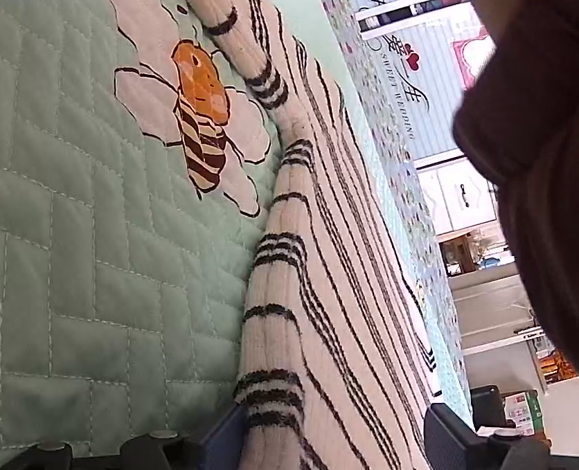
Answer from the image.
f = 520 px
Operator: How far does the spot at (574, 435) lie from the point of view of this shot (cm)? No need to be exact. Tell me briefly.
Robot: From the viewpoint of this photo, the spot at (574, 435) is 220 centimetres away.
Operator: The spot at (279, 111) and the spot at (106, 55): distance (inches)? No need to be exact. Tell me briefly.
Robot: A string stretched from the spot at (279, 111) to the spot at (106, 55) would measure 7 inches.
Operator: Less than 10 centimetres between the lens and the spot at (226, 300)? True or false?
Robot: False
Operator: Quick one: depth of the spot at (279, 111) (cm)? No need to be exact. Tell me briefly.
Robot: From where the picture was taken, the spot at (279, 111) is about 33 centimetres away.
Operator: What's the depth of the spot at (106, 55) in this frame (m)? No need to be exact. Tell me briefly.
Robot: The spot at (106, 55) has a depth from the camera of 0.16 metres.
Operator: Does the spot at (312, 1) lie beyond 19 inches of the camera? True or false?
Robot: True
